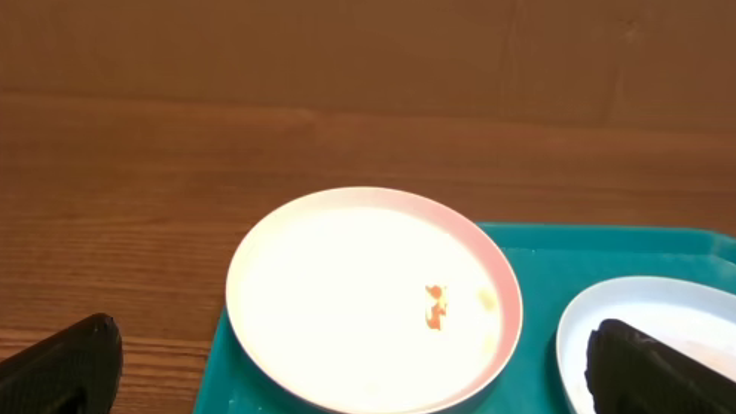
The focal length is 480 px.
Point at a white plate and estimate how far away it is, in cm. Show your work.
Location: (354, 295)
Edge pixels: (226, 301), (521, 301)
Size in pixels = 521 - 226 = 295 px
Actual size: about 18.3 cm
Distance = focal length * actual size / size in pixels = 480 * 18.3 / 295 = 29.8 cm
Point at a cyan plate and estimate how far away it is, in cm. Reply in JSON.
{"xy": [690, 325], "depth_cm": 32.2}
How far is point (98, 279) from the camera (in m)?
0.34
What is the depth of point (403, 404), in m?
0.26
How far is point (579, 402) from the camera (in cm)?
25.8
